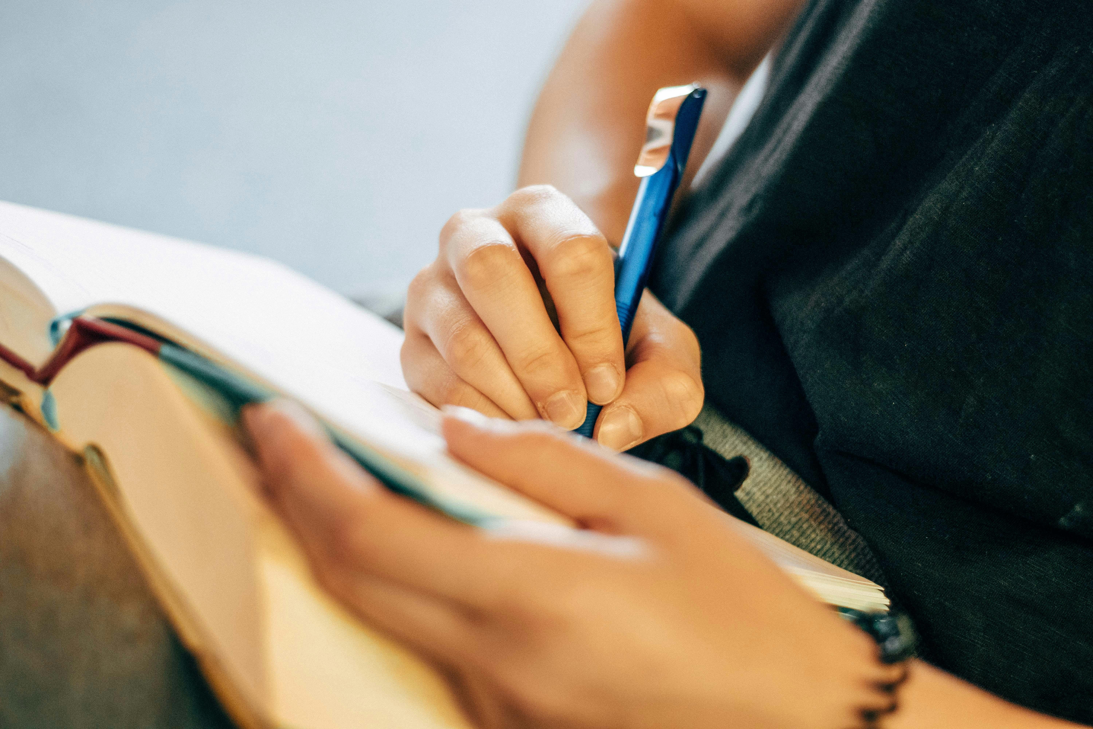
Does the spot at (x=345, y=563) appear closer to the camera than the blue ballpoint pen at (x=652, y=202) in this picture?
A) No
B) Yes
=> B)
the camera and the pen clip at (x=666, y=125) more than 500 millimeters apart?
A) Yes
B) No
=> B)
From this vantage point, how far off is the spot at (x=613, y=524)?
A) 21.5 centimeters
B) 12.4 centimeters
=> B)
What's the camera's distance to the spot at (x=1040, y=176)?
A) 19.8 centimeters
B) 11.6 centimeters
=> A)
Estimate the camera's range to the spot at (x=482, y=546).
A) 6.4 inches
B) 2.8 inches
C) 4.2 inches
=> C)
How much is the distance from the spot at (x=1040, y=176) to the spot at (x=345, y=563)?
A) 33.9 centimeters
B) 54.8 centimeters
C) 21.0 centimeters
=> C)
